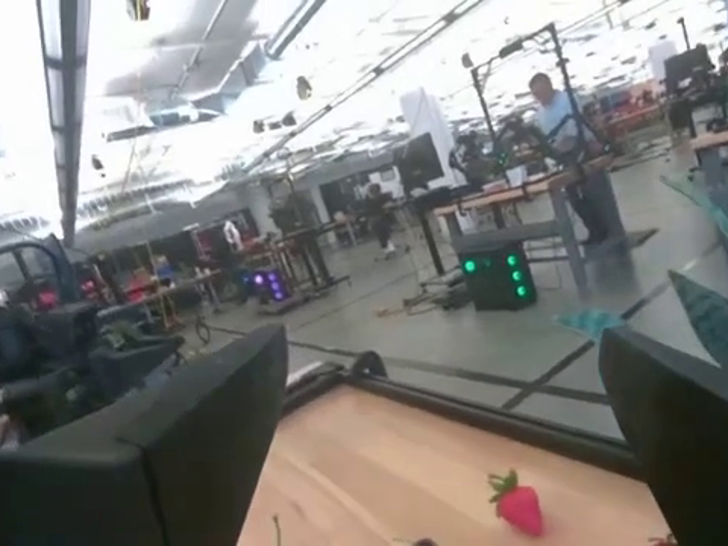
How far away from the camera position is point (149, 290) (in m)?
4.414

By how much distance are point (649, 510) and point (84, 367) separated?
0.539 m

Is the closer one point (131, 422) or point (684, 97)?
point (131, 422)

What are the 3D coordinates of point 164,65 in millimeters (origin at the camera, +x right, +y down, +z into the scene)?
(-1613, -1685, 4156)

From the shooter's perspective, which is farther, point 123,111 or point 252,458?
point 123,111

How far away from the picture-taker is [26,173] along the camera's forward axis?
4.070 m

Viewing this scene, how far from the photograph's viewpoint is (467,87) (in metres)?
3.999

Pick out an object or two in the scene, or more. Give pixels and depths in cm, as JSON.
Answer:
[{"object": "strawberry", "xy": [516, 502], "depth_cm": 36.6}]

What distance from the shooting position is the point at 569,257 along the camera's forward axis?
3352mm

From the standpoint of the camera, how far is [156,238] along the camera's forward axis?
4.428m

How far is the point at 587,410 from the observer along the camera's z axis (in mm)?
1962

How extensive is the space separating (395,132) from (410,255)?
3.555ft

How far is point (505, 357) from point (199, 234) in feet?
9.696

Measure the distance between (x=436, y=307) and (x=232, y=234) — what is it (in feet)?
6.358

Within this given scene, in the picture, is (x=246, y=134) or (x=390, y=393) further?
(x=246, y=134)

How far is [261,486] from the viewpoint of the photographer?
59.5cm

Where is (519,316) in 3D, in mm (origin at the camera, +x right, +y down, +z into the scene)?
(1073, 297, 3343)

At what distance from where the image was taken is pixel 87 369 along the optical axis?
54.0 cm
